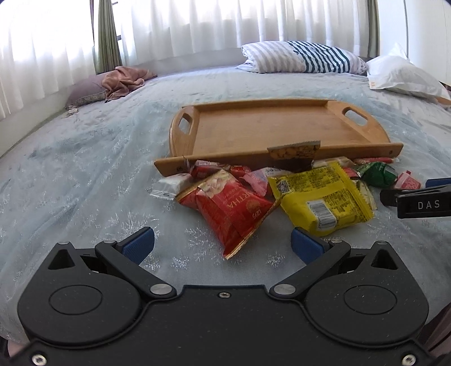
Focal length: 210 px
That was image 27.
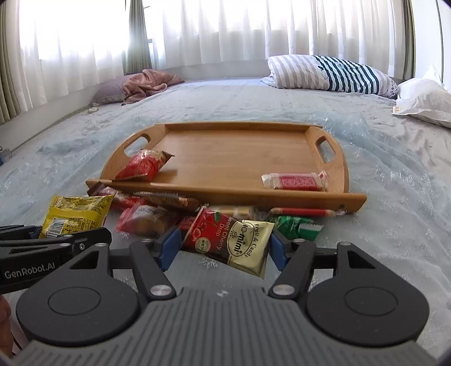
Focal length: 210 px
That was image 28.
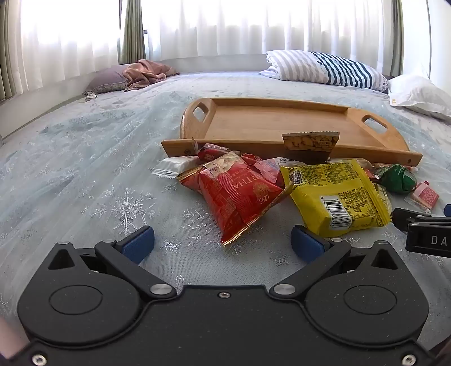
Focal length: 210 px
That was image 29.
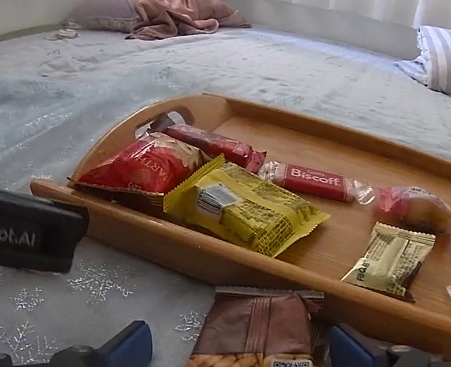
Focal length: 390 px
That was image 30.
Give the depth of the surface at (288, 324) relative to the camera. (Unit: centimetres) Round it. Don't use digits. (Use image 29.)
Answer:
four centimetres
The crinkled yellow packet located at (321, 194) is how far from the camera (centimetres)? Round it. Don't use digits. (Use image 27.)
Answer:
eighteen centimetres
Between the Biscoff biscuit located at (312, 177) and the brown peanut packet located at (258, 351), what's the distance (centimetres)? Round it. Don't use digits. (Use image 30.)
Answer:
seventeen centimetres
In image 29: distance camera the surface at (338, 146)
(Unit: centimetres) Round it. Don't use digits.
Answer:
twenty-two centimetres
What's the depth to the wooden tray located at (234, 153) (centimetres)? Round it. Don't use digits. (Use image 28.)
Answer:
thirty-five centimetres
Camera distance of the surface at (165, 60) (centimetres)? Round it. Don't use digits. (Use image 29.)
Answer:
one hundred fifty-two centimetres
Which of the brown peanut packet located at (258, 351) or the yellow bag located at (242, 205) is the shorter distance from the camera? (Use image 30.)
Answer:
the brown peanut packet
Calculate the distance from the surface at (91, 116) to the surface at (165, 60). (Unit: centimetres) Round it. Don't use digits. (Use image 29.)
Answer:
one hundred forty-one centimetres
